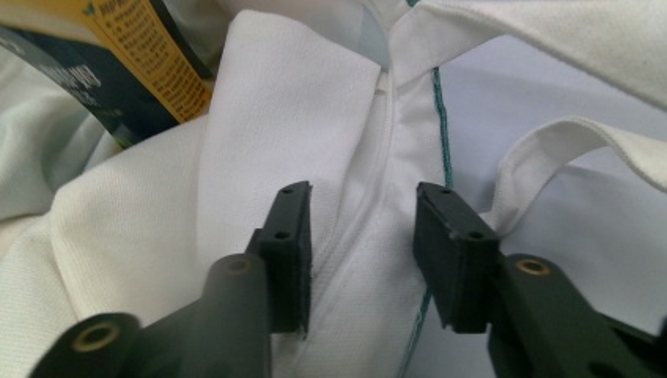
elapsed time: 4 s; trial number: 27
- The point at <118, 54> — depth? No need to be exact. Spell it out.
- twelve centimetres
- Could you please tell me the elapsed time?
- 4 s
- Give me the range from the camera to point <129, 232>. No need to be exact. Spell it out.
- ten centimetres
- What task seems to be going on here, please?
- Possibly grasping or handling white fabric
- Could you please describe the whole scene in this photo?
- Two dark gripper jaws reach in from the bottom of the view, over white fabric with folds, a strap-like strip and a line of green stitching or edging. At the top left, a dark and yellow printed package or container rests against the cloth. A smooth, pale surface or cloth is visible on the right.
